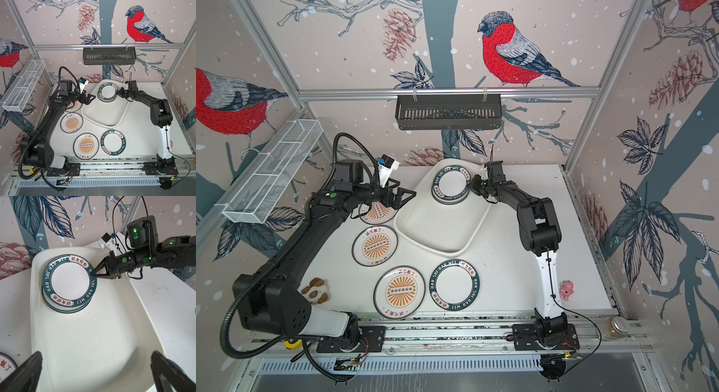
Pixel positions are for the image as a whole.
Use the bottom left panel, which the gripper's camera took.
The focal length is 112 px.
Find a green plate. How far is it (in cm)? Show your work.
Pixel: (70, 281)
Opposite edges: (42, 281), (96, 281)
Size in the image = 96 − 42 = 54 px
Actual size ≈ 18.4 cm
Distance from the camera = focal length × actual size ÷ size in the image = 112 × 18.4 ÷ 54 = 38.2 cm
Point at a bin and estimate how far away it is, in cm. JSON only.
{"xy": [92, 332], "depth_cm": 36.9}
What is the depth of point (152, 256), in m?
0.306
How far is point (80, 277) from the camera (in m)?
0.408
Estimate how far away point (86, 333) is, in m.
0.363
